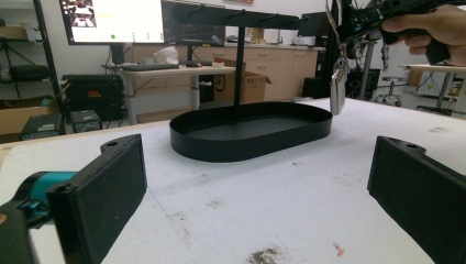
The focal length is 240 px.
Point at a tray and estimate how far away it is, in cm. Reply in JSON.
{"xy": [247, 141], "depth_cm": 31.1}
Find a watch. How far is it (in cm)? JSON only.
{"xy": [336, 87], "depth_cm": 39.9}
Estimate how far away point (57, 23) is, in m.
2.456
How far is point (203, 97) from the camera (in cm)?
248.7
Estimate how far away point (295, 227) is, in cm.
20.3
